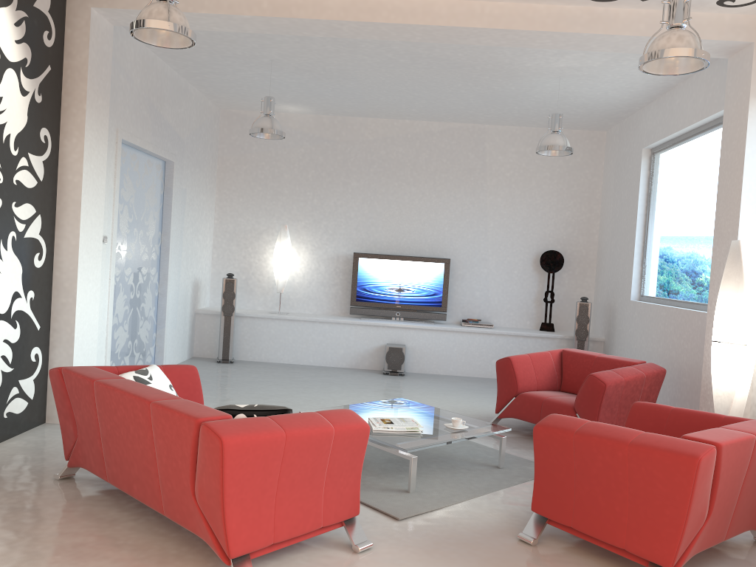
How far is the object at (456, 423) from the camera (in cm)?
475.3
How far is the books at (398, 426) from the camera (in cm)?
466.4
